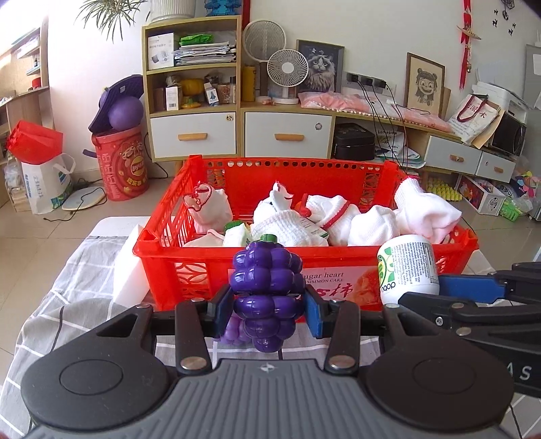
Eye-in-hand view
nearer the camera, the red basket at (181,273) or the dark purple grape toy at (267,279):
The dark purple grape toy.
